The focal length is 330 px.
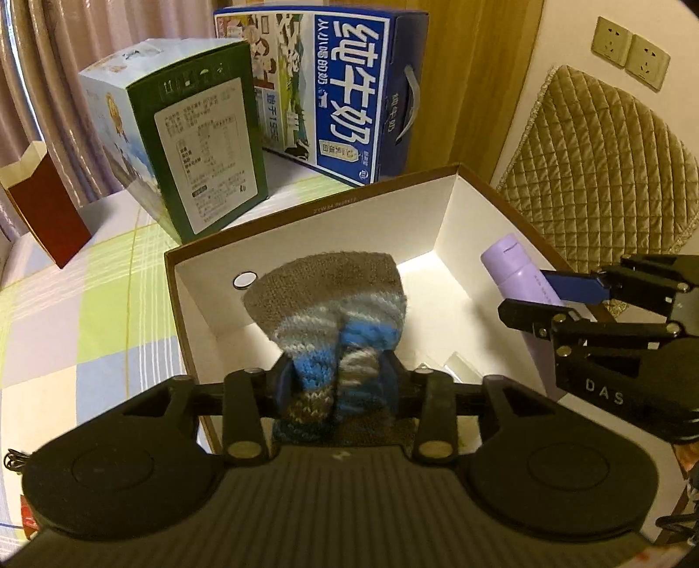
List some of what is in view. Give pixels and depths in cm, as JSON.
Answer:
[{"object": "open white-lined cardboard box", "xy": [441, 209], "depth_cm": 29.0}, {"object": "grey-and-blue striped knitted sock", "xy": [332, 297], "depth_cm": 14.4}, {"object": "pastel checked cloth", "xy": [87, 306], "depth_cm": 28.6}, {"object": "tan quilted cushion cover", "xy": [603, 174], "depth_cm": 44.3}]

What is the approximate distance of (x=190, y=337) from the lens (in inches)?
6.53

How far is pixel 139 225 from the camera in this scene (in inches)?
14.21

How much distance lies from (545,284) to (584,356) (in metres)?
0.078

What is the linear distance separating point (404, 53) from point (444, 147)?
398 mm

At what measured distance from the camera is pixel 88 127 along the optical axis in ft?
2.754

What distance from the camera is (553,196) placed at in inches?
22.29

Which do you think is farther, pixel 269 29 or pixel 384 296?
pixel 269 29

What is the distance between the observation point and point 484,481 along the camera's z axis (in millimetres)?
48

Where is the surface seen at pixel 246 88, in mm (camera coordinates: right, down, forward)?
(-91, -183, 267)

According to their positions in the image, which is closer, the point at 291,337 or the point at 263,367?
the point at 291,337

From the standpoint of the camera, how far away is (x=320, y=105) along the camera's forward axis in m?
0.341

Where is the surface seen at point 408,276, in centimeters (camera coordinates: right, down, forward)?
(6.7, -0.1, 32.0)

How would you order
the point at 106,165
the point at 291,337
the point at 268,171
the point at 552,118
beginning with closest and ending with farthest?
1. the point at 291,337
2. the point at 268,171
3. the point at 552,118
4. the point at 106,165

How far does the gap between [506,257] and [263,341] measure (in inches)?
8.05

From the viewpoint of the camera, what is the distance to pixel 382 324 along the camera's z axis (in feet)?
0.466

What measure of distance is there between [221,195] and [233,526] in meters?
0.335

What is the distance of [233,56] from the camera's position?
23.2 cm
